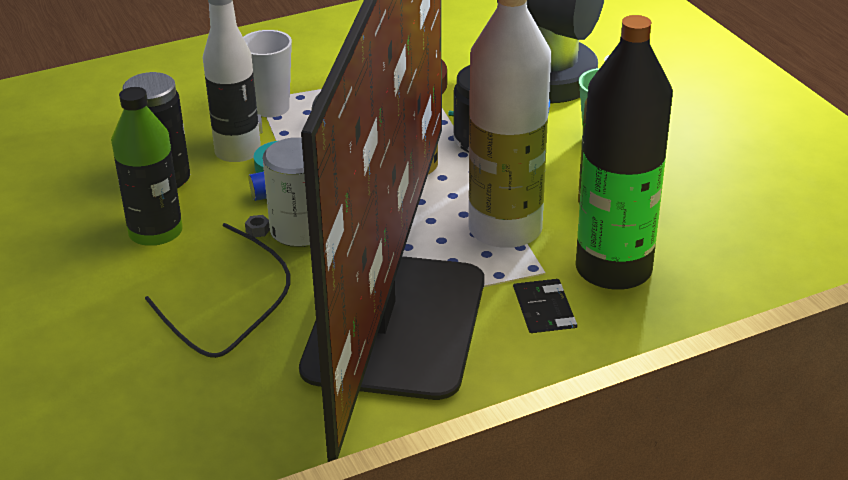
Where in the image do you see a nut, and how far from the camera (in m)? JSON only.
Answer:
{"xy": [257, 226], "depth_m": 1.563}

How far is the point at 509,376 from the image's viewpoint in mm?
1370

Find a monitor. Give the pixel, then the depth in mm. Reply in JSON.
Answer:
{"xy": [371, 219], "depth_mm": 1218}

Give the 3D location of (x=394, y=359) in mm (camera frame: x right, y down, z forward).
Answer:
(-31, 124, 1375)

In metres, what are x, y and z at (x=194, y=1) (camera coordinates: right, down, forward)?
(-0.682, -0.709, 3.935)

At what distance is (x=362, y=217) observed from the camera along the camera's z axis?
117.6 cm

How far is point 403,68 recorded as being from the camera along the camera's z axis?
1305 millimetres

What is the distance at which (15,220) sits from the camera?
160.2cm

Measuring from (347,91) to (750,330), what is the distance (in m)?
0.375

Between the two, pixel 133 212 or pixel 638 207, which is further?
pixel 133 212

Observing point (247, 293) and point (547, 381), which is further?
point (247, 293)

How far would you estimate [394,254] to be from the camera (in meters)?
1.358

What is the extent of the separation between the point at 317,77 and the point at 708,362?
3.150 feet

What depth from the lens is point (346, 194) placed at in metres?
1.100

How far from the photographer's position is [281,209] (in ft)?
4.972

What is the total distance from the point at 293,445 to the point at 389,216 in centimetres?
24.3

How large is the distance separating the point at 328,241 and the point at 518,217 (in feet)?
1.652

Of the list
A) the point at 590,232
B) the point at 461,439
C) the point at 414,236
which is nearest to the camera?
the point at 461,439

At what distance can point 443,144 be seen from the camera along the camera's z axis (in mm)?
1721
